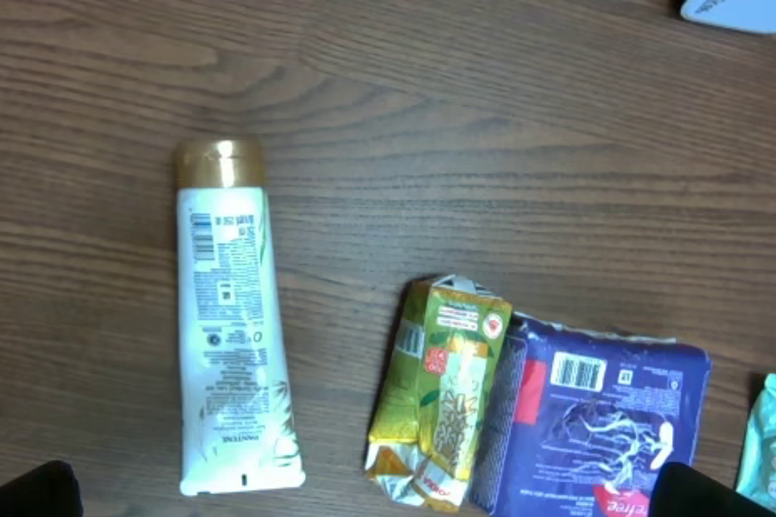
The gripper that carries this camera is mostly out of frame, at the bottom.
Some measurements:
[INFO] fingertip plane to the purple Carefree pack at x=598, y=392: 190 mm
[INFO] the purple Carefree pack at x=598, y=392 horizontal offset from tool tip: right by 144 mm
